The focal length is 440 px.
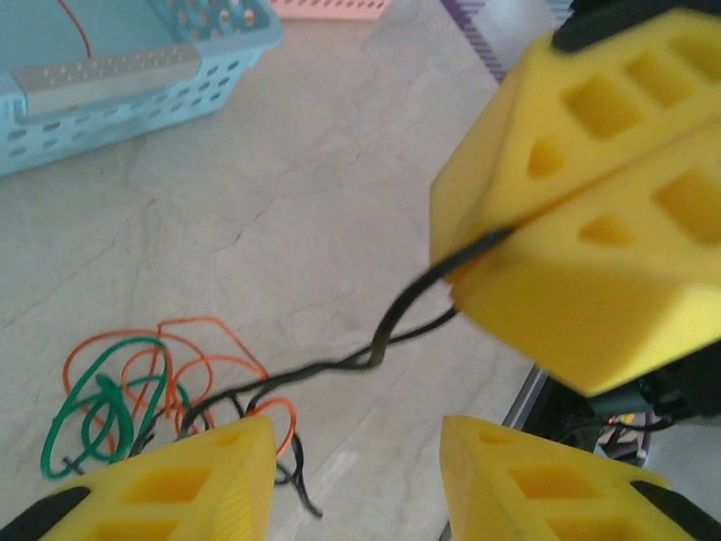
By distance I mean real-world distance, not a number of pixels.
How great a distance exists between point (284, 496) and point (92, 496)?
0.203 metres

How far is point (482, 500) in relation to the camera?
0.217 ft

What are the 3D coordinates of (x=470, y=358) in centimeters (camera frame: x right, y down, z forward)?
(9.5, 7.1, 36.0)

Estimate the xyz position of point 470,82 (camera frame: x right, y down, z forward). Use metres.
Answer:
(0.139, -0.227, 0.527)

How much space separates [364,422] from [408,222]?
0.171 meters

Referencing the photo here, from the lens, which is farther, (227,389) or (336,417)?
(336,417)

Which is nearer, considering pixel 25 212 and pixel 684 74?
pixel 684 74

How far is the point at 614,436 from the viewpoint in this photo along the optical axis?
0.427 metres

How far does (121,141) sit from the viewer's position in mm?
262

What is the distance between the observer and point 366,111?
40.0 centimetres

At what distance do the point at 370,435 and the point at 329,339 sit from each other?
0.067 m

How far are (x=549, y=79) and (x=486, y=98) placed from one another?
20.59 inches

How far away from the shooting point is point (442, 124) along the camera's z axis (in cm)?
46.0

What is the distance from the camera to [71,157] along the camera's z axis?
0.797ft

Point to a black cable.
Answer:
(383, 333)

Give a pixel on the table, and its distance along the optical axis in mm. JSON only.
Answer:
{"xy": [316, 169], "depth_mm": 341}

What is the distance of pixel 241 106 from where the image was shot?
0.322m

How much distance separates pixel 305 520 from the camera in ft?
0.800

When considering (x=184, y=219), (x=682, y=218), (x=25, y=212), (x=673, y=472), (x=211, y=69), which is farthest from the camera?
(x=673, y=472)
